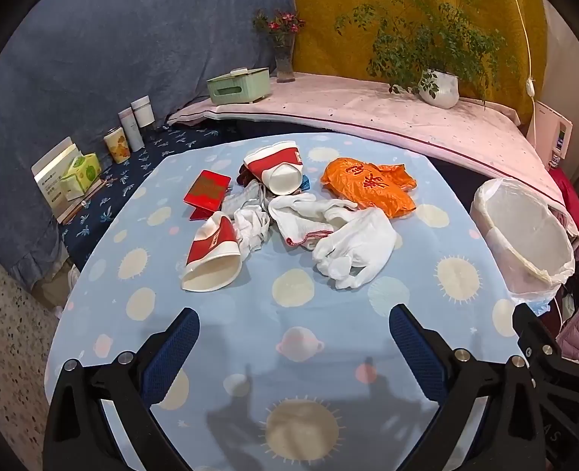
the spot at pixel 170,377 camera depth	7.1 cm
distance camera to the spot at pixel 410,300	21.3 cm
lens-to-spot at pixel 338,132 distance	51.4 cm
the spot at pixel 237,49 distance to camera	87.7 cm
